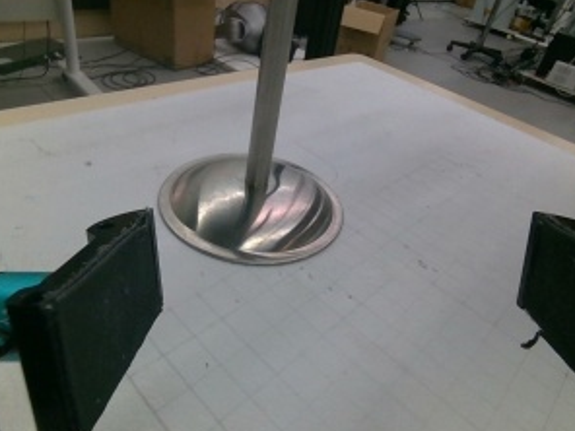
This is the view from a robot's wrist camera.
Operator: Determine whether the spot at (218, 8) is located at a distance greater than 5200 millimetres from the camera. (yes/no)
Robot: No.
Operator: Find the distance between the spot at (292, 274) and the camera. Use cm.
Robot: Looks like 29.2 centimetres.
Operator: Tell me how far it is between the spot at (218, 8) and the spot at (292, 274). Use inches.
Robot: Just about 105.5 inches.
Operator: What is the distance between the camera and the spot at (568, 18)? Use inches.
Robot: Its depth is about 126.3 inches.
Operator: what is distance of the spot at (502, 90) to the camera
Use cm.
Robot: It's about 299.4 centimetres away.
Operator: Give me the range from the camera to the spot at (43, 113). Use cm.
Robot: It's about 41.5 centimetres away.
